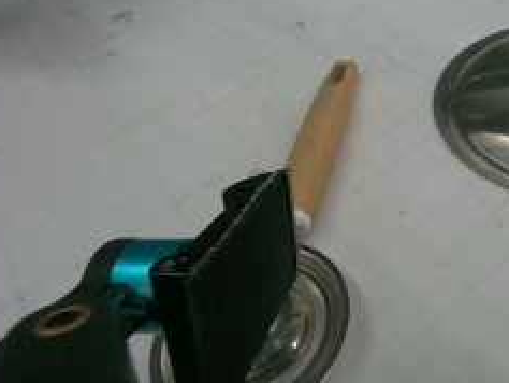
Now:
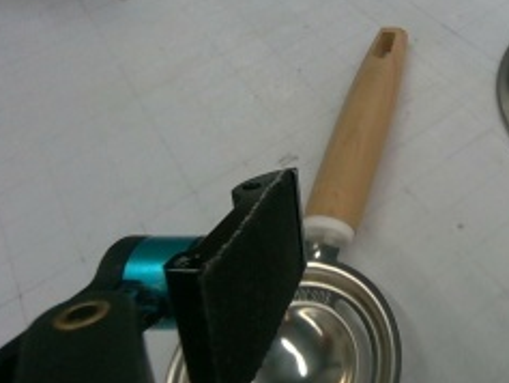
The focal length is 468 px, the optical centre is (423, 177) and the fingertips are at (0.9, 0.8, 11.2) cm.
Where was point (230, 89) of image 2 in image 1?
[206, 120]
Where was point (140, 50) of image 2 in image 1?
[127, 95]
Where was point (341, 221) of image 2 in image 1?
[301, 211]
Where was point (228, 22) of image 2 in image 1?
[204, 67]
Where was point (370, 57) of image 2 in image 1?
[325, 85]
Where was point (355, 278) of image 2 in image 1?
[316, 258]
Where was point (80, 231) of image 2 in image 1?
[75, 243]
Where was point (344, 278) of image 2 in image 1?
[305, 257]
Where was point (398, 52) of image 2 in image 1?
[349, 80]
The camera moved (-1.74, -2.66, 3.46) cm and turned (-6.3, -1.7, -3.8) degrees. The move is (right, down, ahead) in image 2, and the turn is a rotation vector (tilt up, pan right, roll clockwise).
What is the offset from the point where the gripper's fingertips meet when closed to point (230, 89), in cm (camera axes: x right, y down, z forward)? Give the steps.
Match in image 1: (206, 120)
Lens distortion: small
With the camera's turn undone = (206, 120) rotated by (6.3, 1.7, 3.8) degrees = (224, 54)
Disparity in y = 54 − 89 = -35 px
Pixels from centre = 54 − 177 = -123 px
Depth = (focal length × move down − pixels from centre × move ahead) ÷ disparity = (468 × (-2.66) − (-123) × 3.46) ÷ (-35) = (-1244.88 − (-425.58)) ÷ (-35) = -819.3 ÷ (-35) = 23.4 cm
Right of the camera = (x − centre x) × depth ÷ focal length = (230 − 423) × 23.4 ÷ 468 = -9.7 cm
Down from the camera = (y − centre y) × depth ÷ focal length = (89 − 177) × 23.4 ÷ 468 = -4.4 cm
From the fingertips = (right, down, depth) − fingertips = (-9.7, -4.4, 23.4) − (0.9, 0.8, 11.2) = (-10.6, -5.2, 12.2) cm
Would closing now pinch that exact spot? no
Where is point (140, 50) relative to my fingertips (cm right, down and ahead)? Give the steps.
Match in image 1: (127, 95)
Lens distortion: small
With the camera's turn undone = (127, 95) rotated by (6.3, 1.7, 3.8) degrees = (146, 23)
Disparity in y = 23 − 50 = -27 px
Pixels from centre = 23 − 177 = -154 px
Depth = (focal length × move down − pixels from centre × move ahead) ÷ disparity = (468 × (-2.66) − (-154) × 3.46) ÷ (-27) = (-1244.88 − (-532.84)) ÷ (-27) = -712.04 ÷ (-27) = 26.4 cm
Right of the camera ≈ -16.1 cm
Down from the camera ≈ -7.3 cm
From the fingertips = (right, down, depth) − fingertips = (-16.1, -7.3, 26.4) − (0.9, 0.8, 11.2) = (-17.0, -8.1, 15.2) cm
Would closing now pinch that exact spot? no
